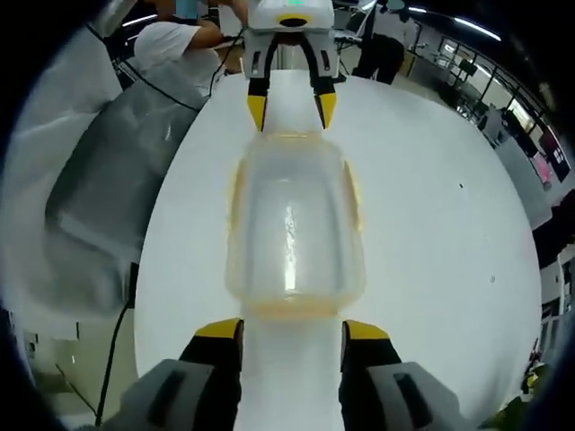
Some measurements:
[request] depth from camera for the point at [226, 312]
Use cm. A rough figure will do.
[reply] 19
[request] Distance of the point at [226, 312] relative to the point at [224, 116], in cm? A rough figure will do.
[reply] 37
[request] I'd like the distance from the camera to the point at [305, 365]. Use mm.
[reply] 165
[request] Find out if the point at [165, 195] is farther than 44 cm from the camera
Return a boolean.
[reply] false
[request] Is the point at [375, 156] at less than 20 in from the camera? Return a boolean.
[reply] true
